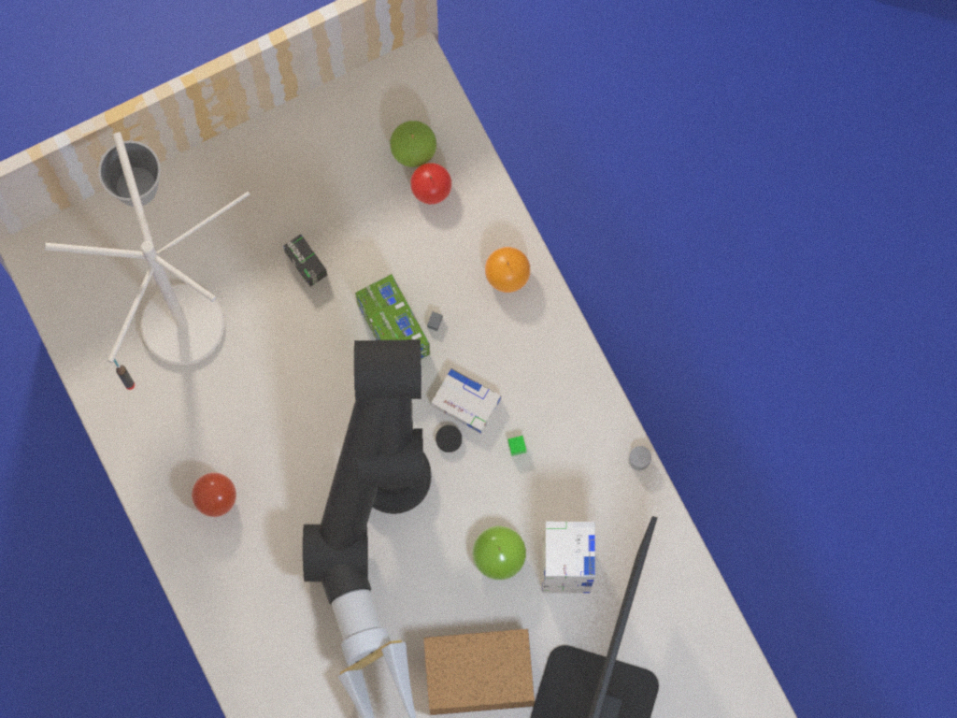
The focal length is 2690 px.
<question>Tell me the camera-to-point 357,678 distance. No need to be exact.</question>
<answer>about 393 cm</answer>
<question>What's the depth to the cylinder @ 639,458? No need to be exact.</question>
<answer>about 403 cm</answer>
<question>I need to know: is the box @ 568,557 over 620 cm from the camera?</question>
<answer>nope</answer>
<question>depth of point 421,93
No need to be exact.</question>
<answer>about 418 cm</answer>
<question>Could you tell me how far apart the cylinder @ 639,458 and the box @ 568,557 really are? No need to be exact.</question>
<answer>about 26 cm</answer>
